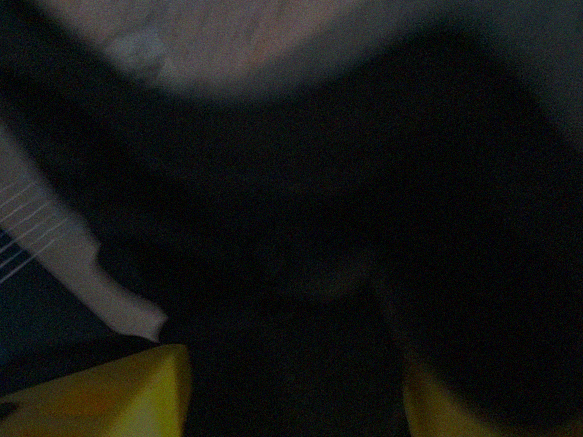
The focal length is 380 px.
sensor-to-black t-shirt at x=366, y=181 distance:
9.0 centimeters.
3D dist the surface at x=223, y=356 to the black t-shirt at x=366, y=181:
6.7 centimeters.
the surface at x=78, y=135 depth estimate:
12.4 centimeters.
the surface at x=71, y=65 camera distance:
12.3 centimeters.
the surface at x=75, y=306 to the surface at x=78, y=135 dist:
62.8 centimeters.
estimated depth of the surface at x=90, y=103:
12.4 centimeters.
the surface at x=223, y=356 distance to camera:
11.2 centimeters.
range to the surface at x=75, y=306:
64.3 centimeters.
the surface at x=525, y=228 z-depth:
7.4 centimeters.
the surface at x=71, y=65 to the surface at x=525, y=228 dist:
13.9 centimeters.
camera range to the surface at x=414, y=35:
6.5 centimeters.
